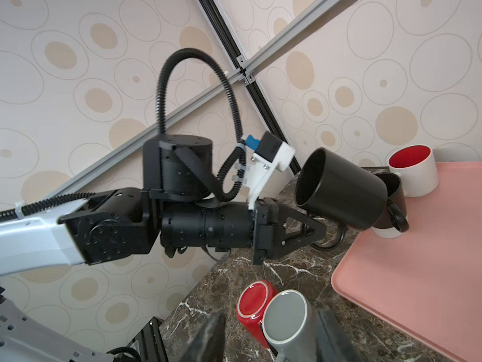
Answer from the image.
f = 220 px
Were both items moved onto the same ray from the camera without changing their distances, which would be the occluder, the black mug at x=339, y=191 or the dark mug at x=395, y=205?
the black mug
Assuming x increases rightward, does the black mug at x=339, y=191 have a smaller x-coordinate than the image's centre pixel?
no
